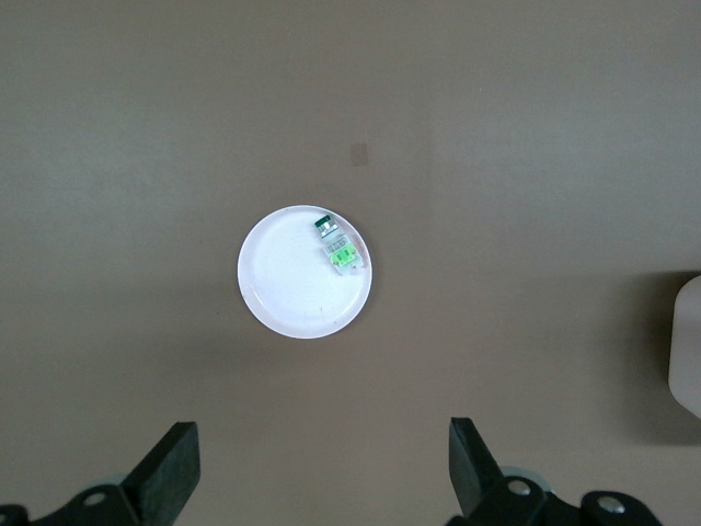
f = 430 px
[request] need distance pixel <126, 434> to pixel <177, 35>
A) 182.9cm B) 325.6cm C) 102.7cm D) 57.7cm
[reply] D
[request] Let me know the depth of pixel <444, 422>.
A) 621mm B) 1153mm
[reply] A
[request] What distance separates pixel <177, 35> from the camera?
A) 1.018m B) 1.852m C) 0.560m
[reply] C
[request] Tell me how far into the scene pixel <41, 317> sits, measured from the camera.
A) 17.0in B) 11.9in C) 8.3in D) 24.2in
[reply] D
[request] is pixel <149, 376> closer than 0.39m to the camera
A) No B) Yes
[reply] A
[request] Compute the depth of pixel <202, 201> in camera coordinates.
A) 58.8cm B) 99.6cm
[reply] A
